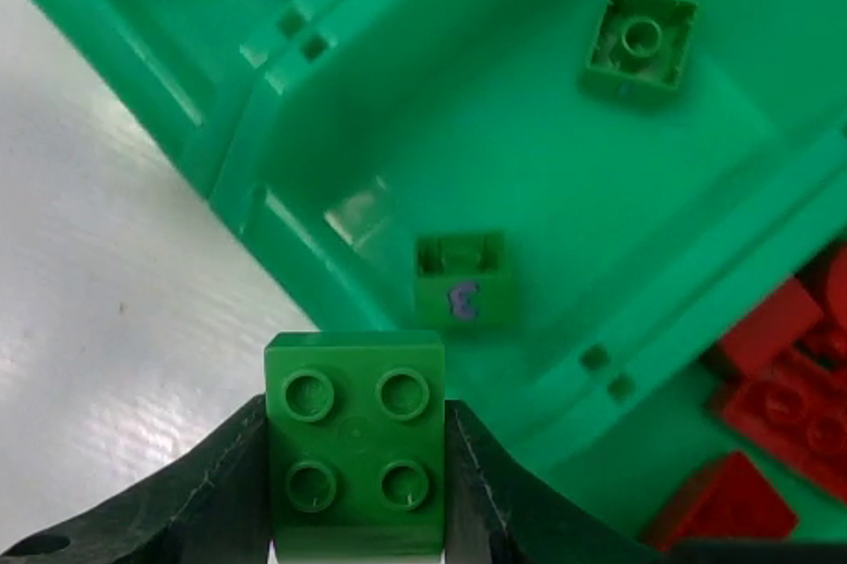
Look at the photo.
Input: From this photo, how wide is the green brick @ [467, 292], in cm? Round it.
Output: approximately 3 cm
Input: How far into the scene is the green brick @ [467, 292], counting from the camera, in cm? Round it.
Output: approximately 23 cm
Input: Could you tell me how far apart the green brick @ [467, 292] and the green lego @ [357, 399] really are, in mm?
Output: approximately 105 mm
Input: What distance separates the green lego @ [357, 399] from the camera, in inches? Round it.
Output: approximately 5 in
